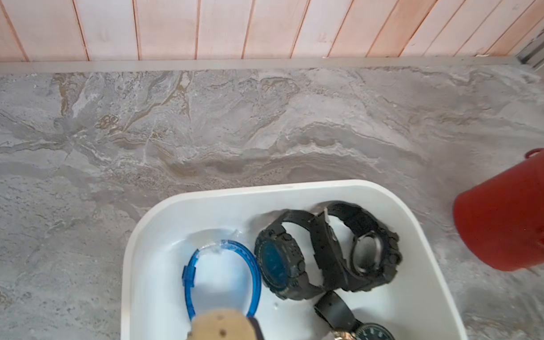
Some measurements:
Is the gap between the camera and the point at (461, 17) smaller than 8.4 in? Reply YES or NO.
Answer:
NO.
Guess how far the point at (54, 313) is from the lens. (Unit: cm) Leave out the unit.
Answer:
21.9
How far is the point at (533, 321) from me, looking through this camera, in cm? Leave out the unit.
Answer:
34.0
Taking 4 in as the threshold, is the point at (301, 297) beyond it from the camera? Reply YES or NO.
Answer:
YES.
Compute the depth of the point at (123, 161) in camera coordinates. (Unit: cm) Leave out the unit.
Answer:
28.9
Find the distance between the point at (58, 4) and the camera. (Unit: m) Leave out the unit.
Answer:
0.295
